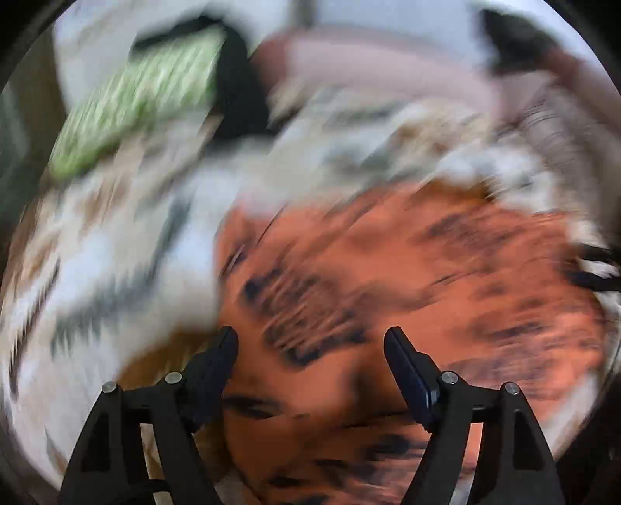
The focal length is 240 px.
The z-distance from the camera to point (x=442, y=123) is 16 in.
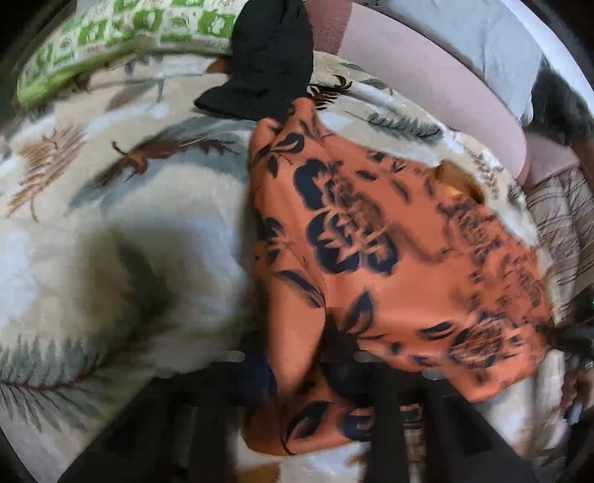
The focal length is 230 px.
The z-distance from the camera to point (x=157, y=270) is 3 in.
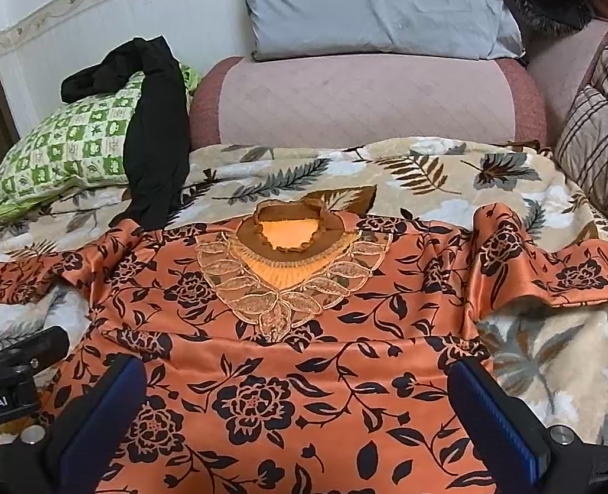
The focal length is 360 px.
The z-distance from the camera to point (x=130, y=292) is 17 in.
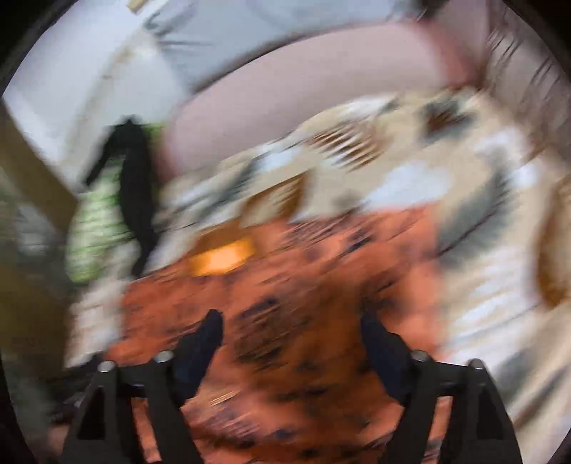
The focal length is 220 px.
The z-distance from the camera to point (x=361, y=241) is 8 in.
